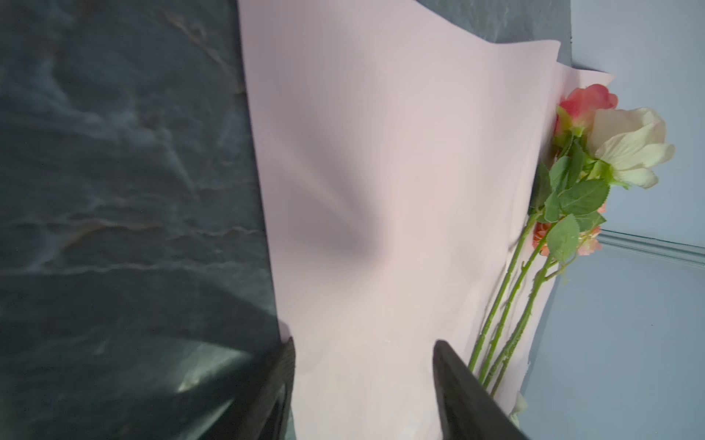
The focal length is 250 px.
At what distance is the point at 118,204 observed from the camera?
0.057 metres

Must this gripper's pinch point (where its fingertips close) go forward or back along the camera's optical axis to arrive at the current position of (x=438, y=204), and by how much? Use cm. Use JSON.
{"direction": "forward", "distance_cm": 4.8}

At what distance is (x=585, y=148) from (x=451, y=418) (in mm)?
327

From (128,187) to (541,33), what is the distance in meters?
0.301

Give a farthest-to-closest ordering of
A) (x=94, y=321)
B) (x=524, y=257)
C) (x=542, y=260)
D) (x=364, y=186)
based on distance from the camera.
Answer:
(x=542, y=260) > (x=524, y=257) > (x=364, y=186) > (x=94, y=321)

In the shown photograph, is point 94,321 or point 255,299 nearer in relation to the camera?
point 94,321

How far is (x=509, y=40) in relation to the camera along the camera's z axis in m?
0.172

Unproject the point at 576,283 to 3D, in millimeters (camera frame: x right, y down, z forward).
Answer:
(616, 176, 695)

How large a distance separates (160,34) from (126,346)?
0.236ft

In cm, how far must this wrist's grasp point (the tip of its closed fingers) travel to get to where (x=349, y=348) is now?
3.0

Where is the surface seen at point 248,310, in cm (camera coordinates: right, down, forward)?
(-3.7, 3.0, 8.4)

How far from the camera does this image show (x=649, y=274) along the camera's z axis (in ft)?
2.067

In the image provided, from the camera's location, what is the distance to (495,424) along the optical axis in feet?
0.195

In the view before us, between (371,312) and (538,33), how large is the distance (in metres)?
0.255

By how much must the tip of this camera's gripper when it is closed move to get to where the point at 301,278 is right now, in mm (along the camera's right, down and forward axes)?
(-20, -29, 1)

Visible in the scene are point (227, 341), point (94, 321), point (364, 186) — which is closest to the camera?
point (94, 321)

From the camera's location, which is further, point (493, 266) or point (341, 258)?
point (493, 266)

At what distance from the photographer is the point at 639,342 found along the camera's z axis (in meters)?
0.603

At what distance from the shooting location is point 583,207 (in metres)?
0.276

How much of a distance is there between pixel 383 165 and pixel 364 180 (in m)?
0.012

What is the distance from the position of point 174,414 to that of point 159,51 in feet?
0.305

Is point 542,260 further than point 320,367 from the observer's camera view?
Yes

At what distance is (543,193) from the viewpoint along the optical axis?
26.4 cm

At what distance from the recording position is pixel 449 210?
151mm

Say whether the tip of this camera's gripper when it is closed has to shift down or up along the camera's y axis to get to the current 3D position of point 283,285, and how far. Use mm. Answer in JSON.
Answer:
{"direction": "up", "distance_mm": 27}

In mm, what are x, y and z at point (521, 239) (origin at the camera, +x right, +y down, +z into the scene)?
(181, 24, 273)

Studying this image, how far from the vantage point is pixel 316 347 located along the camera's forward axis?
0.107 meters
